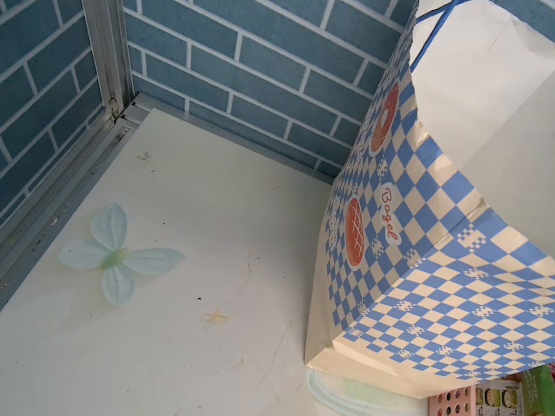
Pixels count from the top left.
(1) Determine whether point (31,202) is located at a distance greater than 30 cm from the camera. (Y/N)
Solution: Y
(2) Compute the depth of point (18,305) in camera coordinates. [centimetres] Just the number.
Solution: 34.5
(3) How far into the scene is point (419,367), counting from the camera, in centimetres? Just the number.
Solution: 27.4
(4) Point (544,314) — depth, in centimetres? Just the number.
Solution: 17.9
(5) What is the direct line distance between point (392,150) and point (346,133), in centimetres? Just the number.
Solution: 31.0
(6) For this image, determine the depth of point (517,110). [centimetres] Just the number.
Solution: 37.0
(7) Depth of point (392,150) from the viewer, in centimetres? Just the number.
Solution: 19.4
